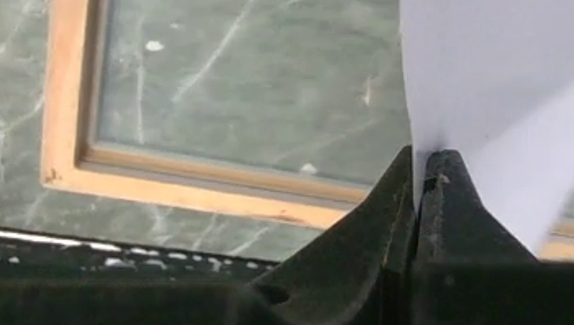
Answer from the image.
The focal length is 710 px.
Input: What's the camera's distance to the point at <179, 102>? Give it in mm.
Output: 388 millimeters
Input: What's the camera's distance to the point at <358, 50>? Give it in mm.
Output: 361 millimeters
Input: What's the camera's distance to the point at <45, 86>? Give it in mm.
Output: 386 millimeters
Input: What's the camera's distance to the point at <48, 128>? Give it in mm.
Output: 377 millimeters
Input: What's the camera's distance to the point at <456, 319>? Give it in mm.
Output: 32 millimeters
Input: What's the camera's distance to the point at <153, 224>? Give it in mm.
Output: 441 millimeters
